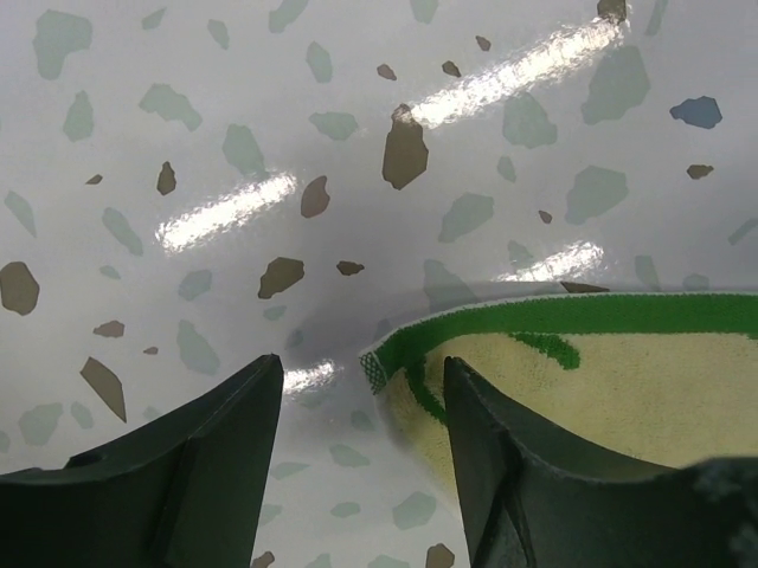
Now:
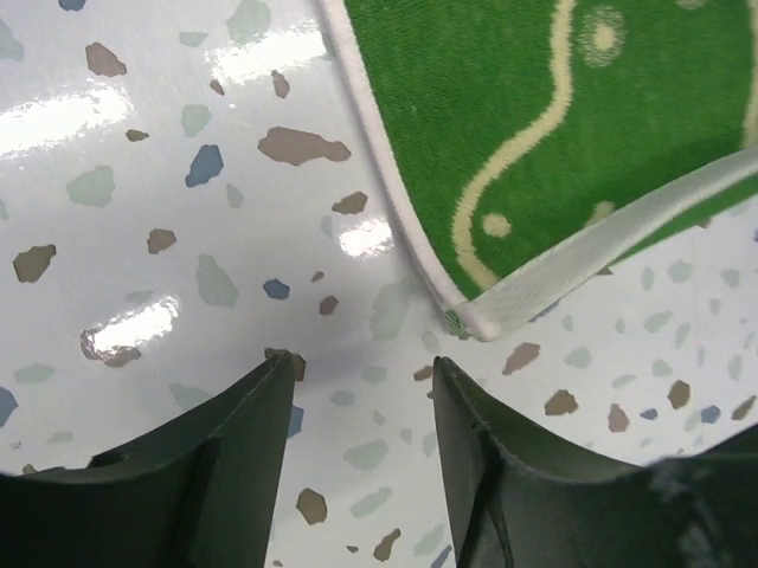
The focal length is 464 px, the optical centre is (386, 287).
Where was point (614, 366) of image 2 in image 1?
out of view
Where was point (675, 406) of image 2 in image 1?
out of view
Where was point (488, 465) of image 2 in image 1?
on the gripper
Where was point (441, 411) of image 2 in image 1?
on the gripper
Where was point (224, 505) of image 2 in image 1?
on the gripper
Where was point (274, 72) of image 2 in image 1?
out of view
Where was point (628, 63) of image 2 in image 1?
out of view
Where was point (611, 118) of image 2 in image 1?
out of view
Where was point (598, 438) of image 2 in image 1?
out of view
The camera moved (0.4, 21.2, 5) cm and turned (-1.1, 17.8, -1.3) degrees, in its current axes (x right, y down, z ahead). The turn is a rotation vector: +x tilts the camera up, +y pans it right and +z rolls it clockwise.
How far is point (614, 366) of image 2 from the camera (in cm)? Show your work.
Match in image 1: out of view, so can't triangulate
Depth ≈ 23.1 cm
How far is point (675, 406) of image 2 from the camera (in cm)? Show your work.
Match in image 1: out of view, so can't triangulate
Depth ≈ 25.3 cm
